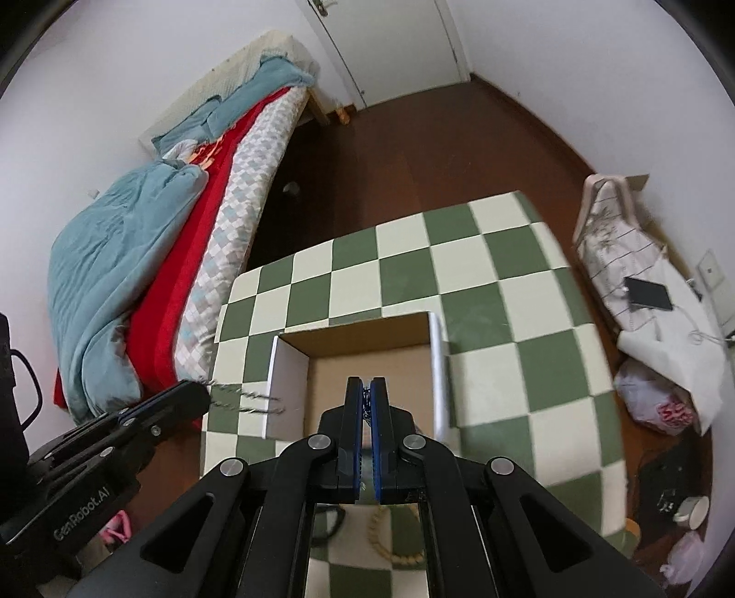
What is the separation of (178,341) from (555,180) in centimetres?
137.7

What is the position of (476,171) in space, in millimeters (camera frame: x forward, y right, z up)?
(1055, 481, 614)

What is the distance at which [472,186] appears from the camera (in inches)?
40.21

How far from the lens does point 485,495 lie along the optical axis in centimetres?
6.3

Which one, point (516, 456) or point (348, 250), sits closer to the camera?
point (516, 456)

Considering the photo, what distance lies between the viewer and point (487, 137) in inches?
45.13

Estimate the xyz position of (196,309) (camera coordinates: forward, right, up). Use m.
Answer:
(0.519, -0.353, 0.006)

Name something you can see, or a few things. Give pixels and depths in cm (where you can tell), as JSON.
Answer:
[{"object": "silver link chain", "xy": [366, 403]}, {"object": "box", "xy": [287, 391], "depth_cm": 31.7}, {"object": "phone", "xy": [648, 295]}]

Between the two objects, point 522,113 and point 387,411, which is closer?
point 387,411

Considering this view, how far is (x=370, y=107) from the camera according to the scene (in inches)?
70.36

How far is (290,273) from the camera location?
47.0cm

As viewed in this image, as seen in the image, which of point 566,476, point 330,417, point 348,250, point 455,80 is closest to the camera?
point 330,417

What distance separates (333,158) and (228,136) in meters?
0.651

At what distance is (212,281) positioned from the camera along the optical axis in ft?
1.852

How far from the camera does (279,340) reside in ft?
1.050

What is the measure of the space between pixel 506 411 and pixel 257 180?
2.906 feet

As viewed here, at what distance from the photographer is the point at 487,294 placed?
0.321m

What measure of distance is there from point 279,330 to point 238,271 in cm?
28.9
